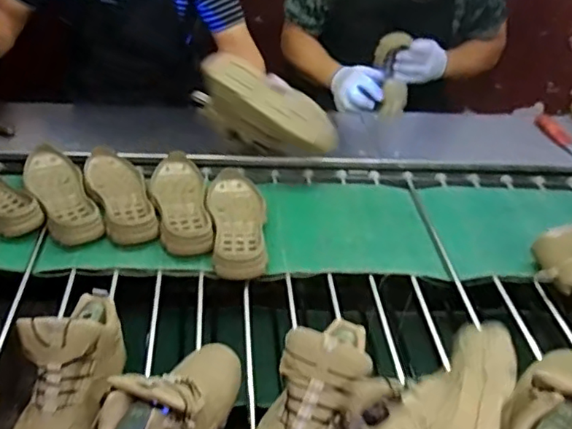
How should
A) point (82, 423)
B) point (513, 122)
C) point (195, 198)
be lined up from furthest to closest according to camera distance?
point (513, 122), point (195, 198), point (82, 423)

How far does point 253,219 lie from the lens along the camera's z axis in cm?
100.1

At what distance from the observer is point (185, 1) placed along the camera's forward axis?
1.37 metres

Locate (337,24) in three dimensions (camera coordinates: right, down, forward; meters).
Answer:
(0.115, -0.459, 1.523)

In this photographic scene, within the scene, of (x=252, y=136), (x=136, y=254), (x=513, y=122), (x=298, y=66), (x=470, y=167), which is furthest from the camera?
(x=513, y=122)

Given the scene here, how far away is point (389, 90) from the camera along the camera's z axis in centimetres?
143.3

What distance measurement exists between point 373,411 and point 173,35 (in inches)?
42.95

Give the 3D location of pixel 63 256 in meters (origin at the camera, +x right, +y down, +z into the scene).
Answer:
(-0.368, 0.070, 0.888)

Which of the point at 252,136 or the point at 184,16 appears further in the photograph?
the point at 184,16

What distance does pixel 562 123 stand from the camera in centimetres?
141.1

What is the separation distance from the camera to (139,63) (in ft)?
4.60

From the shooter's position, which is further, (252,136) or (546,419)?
(252,136)

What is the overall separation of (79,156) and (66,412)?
0.62 m

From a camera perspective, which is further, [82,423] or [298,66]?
[298,66]

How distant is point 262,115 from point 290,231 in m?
0.23

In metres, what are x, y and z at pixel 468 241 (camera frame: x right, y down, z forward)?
(0.321, 0.057, 1.064)

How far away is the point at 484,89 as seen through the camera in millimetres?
2716

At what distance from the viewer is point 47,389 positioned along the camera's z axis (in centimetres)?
56.9

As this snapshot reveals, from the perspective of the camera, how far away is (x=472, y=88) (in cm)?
271.1

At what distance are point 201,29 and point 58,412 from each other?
105.9cm

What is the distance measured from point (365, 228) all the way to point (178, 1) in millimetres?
714

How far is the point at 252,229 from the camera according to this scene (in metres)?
0.98

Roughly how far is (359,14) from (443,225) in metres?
0.68
